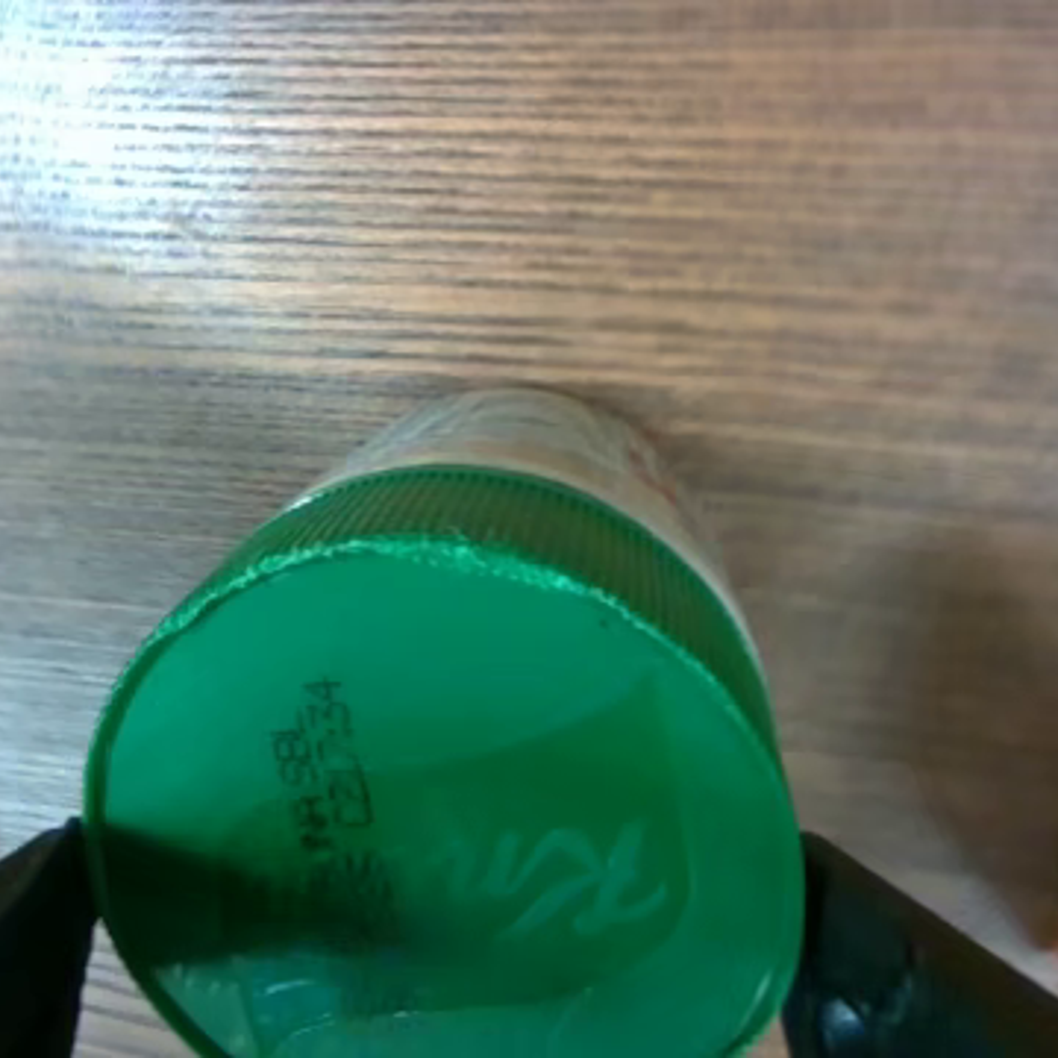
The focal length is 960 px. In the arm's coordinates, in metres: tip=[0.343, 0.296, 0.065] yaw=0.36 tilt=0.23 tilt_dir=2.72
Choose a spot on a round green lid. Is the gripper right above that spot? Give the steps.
Round green lid: pixel (445, 839)
Spot straight below the gripper: (429, 876)
Error right in the image ≈ 0.004 m
Error up in the image ≈ 0.013 m
Image right, in the arm's axes = (cos(yaw), sin(yaw)) = (cos(0.36), sin(0.36)) = (0.936, 0.352)
Image up, in the arm's axes = (-sin(yaw), cos(yaw)) = (-0.352, 0.936)
Move = error right * image right + error up * image up = 0.004 * (0.936, 0.352) + 0.013 * (-0.352, 0.936) = (-0.001, 0.014) m
Goal = tip + move = (0.343, 0.296) + (-0.001, 0.014) = (0.342, 0.310) m
Distance to move = sqrt((-0.001)^2 + 0.014^2) = 0.014 m
Lined up (within 0.02 m)? 0.014 < 0.02, so yes
